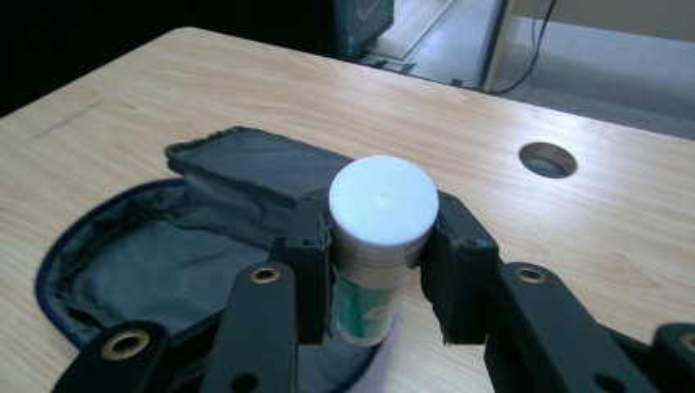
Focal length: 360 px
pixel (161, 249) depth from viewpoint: 26 cm
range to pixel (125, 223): 27 cm
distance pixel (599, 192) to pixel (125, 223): 38 cm
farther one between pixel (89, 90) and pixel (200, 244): pixel (89, 90)
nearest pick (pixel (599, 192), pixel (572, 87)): pixel (599, 192)
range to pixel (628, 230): 27 cm
